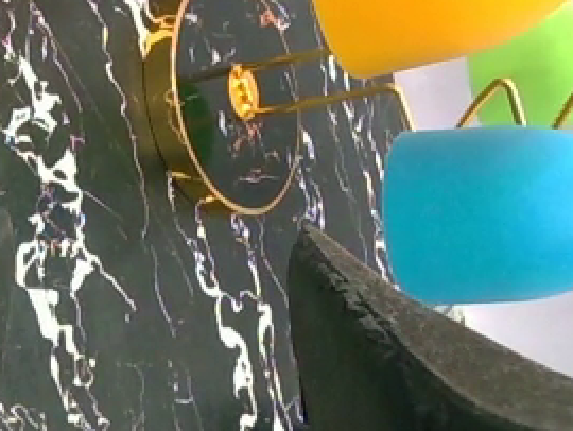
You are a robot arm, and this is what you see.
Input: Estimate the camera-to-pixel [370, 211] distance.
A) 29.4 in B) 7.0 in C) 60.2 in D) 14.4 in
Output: A
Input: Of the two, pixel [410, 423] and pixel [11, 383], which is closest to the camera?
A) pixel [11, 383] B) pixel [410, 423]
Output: B
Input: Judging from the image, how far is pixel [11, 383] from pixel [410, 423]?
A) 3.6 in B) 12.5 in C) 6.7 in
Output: B
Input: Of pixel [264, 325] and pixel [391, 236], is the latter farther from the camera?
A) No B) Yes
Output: A
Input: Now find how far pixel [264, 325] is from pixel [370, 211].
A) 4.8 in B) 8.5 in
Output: B
